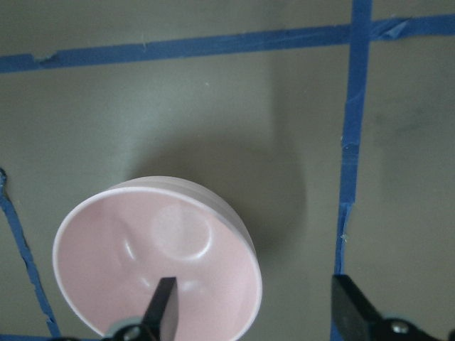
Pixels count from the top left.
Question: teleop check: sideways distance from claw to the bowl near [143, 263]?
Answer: 3.0 inches to the left.

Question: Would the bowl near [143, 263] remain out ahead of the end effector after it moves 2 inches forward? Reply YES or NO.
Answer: YES.

